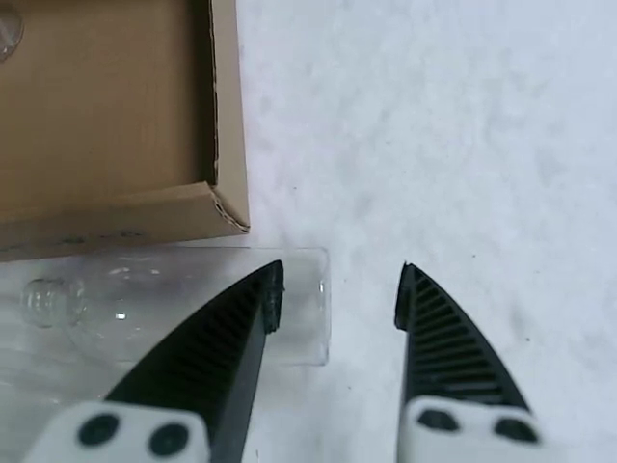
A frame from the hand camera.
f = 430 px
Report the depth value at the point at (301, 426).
Approximately 16.4 cm.
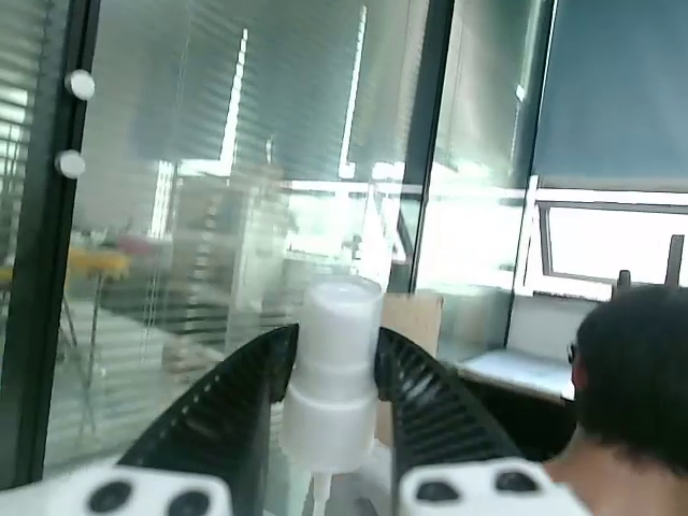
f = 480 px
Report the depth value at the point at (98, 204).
Approximately 64.2 cm.
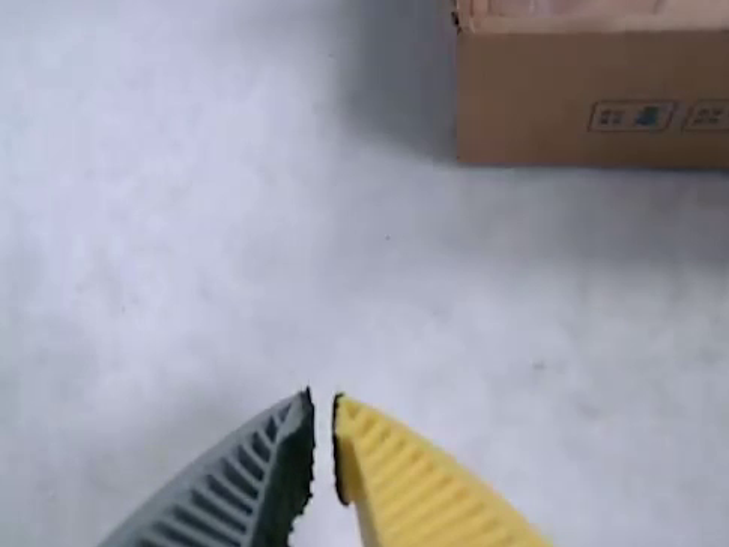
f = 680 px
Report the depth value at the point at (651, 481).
Approximately 15.9 cm.
